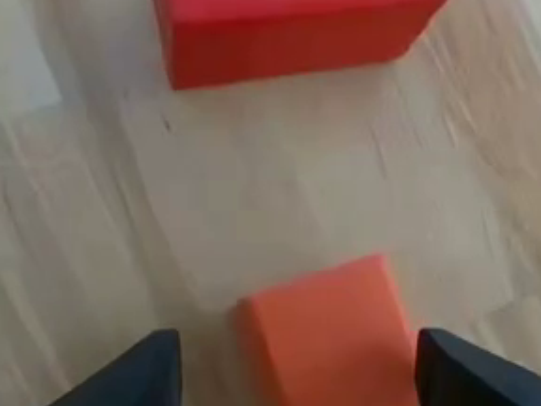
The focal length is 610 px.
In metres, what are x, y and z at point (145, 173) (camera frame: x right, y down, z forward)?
(-0.029, -0.007, 0.144)

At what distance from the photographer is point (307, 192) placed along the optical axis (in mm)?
149

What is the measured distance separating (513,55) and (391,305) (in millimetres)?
88

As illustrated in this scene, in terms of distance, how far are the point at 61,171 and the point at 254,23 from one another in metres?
0.055

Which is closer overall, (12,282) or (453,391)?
(453,391)

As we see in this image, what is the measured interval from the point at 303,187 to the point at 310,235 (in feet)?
0.040

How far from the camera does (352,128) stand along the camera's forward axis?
0.509 ft

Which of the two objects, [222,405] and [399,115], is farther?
[399,115]

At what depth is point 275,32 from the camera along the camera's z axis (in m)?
0.133

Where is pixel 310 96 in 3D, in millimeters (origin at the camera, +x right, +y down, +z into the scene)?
(10, -26, 156)

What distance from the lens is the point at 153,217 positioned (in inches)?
5.57

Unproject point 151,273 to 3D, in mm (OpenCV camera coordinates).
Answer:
(-27, 16, 138)

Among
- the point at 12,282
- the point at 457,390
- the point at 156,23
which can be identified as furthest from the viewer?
the point at 156,23

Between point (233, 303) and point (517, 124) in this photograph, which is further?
point (517, 124)

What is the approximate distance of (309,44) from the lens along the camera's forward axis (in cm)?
14.1

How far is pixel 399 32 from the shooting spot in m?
0.145

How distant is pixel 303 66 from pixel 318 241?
0.043 meters

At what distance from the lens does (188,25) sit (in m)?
0.124

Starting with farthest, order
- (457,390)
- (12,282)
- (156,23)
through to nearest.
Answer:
(156,23)
(12,282)
(457,390)

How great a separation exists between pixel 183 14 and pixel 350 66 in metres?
0.052

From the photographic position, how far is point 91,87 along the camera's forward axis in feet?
0.481

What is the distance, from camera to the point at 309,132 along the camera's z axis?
0.153 metres
